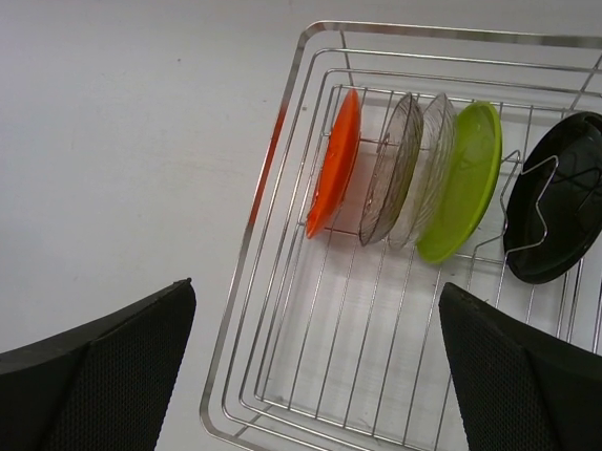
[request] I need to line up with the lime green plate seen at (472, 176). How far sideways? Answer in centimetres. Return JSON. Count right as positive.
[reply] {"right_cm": 11.9}
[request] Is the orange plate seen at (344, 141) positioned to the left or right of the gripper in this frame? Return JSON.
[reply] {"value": "right"}
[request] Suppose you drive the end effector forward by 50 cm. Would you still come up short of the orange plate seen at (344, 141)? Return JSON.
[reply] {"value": false}
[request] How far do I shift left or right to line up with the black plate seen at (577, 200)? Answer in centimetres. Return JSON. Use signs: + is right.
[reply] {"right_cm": 19.7}
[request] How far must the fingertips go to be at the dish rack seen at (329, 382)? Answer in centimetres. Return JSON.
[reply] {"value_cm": 32.1}
